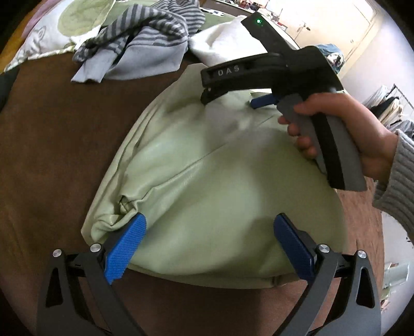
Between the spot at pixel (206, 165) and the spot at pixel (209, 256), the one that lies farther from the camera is the spot at pixel (206, 165).
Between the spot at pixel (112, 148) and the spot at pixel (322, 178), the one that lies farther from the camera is the spot at pixel (112, 148).
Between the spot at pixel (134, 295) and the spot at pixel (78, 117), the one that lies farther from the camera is the spot at pixel (78, 117).
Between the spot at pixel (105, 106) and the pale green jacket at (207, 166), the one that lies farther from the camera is the spot at pixel (105, 106).
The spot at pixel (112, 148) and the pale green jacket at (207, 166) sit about 119 millimetres from each other.
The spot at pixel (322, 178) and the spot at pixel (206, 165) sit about 117 millimetres from each other.
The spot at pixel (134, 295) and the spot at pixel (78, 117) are 245 millimetres apart.
